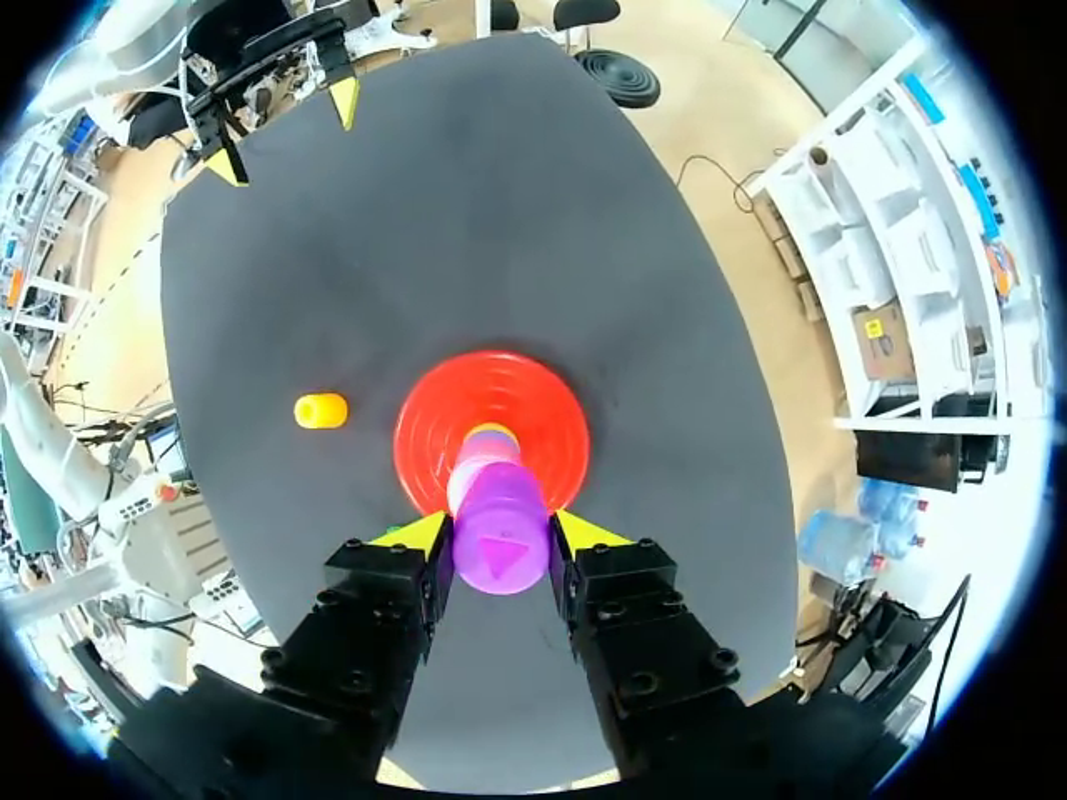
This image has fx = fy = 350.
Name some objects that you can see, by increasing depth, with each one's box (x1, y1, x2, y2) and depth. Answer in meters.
1. yellow cup: [293, 393, 348, 430], 0.258 m
2. red plate: [393, 350, 590, 515], 0.292 m
3. cardboard box: [797, 280, 825, 322], 1.000 m
4. cardboard box: [775, 235, 807, 280], 1.007 m
5. cardboard box: [752, 193, 789, 242], 1.022 m

